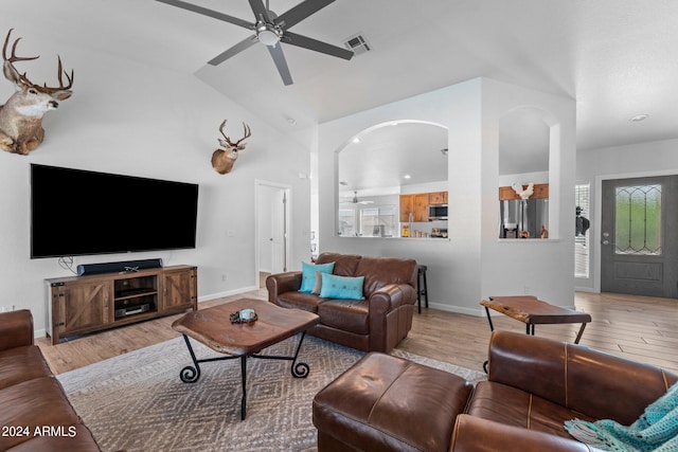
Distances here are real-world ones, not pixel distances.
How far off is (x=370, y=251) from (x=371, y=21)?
313 centimetres

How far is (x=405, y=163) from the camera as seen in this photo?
6707mm

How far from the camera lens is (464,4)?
104 inches

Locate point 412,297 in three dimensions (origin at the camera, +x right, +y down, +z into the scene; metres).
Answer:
(0.77, 0.75, 2.94)

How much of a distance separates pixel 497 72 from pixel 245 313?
159 inches

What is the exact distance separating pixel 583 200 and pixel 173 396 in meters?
7.02

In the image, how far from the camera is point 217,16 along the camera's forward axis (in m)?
2.26

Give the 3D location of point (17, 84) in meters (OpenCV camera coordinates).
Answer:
(-2.97, -1.31, 2.62)

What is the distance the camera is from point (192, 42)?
3588mm

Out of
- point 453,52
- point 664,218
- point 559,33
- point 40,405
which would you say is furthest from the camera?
point 664,218

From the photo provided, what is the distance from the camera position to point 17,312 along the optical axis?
1.84m

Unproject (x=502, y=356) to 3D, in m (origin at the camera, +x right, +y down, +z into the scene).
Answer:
(0.83, 0.66, 1.43)

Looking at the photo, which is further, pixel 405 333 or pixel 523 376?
pixel 405 333

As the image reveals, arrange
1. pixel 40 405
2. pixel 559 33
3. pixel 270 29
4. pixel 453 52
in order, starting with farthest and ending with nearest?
pixel 453 52, pixel 559 33, pixel 270 29, pixel 40 405

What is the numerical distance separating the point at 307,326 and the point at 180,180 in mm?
3354

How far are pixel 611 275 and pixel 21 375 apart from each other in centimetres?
753

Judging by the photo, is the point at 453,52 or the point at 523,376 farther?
the point at 453,52

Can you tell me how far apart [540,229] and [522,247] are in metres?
1.41

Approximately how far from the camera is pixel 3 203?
115 inches

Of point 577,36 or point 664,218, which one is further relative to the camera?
point 664,218

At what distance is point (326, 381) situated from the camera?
86.7 inches

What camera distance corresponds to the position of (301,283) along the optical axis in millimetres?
3453

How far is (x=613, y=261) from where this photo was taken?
16.8 feet
